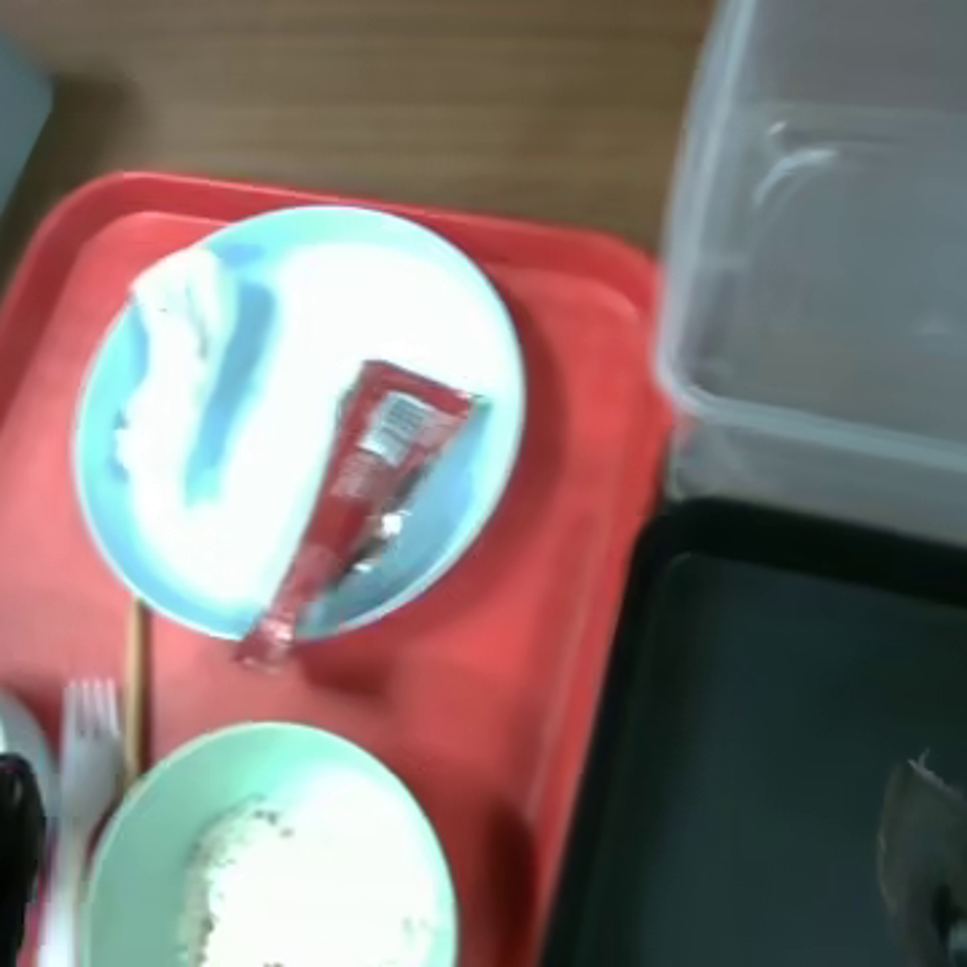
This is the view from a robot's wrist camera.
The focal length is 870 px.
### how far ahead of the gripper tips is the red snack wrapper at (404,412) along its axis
~0.248 metres

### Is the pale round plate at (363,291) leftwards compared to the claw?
yep

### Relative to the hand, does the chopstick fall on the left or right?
left

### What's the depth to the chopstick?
~0.341 metres

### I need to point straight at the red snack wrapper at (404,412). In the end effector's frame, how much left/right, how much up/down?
left 0.023 metres, then down 0.045 metres

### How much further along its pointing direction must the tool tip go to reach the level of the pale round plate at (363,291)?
~0.301 metres

